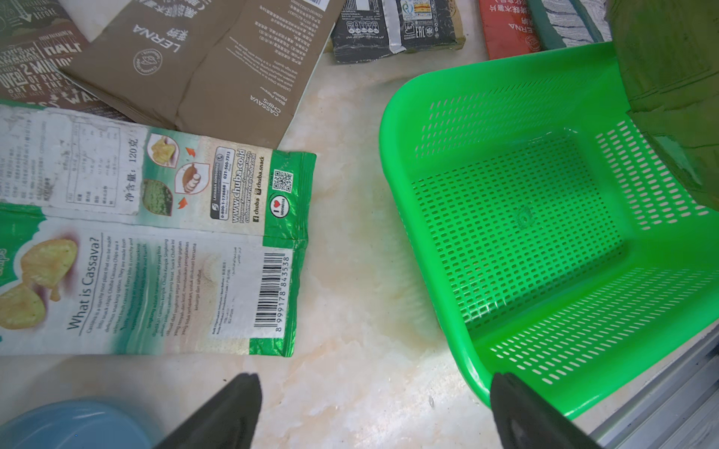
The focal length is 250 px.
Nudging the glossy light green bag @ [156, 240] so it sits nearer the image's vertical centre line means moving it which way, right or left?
right
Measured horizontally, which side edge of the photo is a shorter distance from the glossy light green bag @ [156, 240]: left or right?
left
